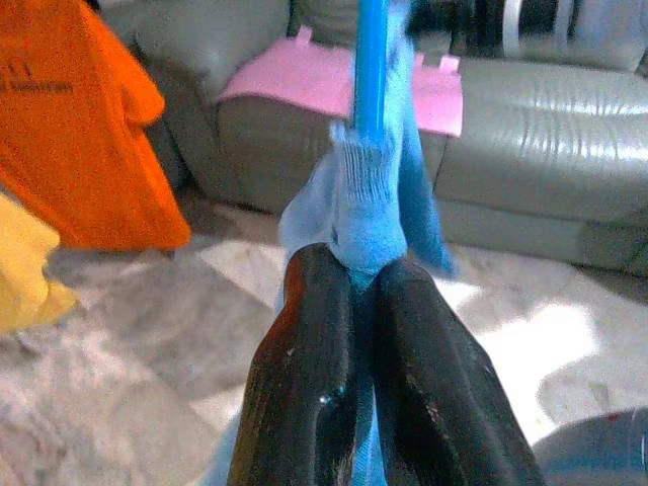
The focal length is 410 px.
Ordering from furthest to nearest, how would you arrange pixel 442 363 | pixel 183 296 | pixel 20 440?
pixel 183 296, pixel 20 440, pixel 442 363

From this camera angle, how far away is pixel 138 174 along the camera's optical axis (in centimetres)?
94.5

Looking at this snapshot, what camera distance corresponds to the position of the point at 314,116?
90.4 centimetres

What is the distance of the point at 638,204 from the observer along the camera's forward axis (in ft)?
3.013

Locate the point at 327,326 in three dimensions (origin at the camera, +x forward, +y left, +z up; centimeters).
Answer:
(6.5, 0.0, -1.4)

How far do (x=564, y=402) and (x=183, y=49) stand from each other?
1.166 meters

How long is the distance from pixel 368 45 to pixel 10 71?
3.159 ft

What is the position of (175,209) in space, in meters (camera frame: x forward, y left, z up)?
(1.063, 0.393, 0.086)

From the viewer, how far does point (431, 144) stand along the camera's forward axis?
904 mm

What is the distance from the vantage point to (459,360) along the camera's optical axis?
60 mm

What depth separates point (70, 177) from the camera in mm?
924

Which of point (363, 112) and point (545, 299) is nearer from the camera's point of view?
point (363, 112)

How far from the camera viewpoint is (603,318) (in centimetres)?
104.7

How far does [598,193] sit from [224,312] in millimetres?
927

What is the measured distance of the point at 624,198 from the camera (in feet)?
2.995

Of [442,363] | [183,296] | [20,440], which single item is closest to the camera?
[442,363]

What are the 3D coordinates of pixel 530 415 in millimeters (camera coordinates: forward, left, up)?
(885, -446, -380)

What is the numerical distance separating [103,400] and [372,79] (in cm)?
102.4

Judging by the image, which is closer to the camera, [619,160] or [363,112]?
[363,112]

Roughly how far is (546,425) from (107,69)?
1.155 metres

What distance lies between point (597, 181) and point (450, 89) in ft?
1.290

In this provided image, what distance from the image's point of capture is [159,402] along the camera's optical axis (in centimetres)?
88.3

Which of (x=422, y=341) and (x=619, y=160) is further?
(x=619, y=160)
